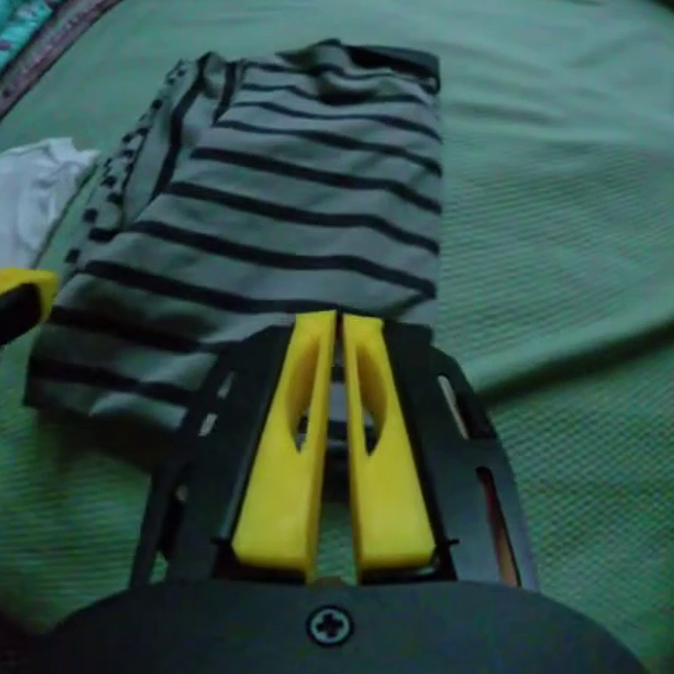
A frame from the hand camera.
Roughly how far is the spot at (576, 507) from the spot at (387, 356) in the actual scene?

~18.4 centimeters

I'd like the distance from the camera to the spot at (631, 77).

36.3 centimeters from the camera.

Checking: how far is the spot at (257, 303) from my camera right now?

Approximately 21.1 centimeters.

Is it the spot at (387, 356) or the spot at (542, 537) that's farther from the camera?

Looks like the spot at (542, 537).

nearer the camera? the spot at (548, 38) or the spot at (576, 507)

Closer: the spot at (576, 507)

How far from the camera would you say the spot at (193, 195) is?

Roughly 22.1 centimeters from the viewpoint.

For the log: distance between the spot at (631, 77) and the spot at (257, 303)?

Around 57.2 centimeters.

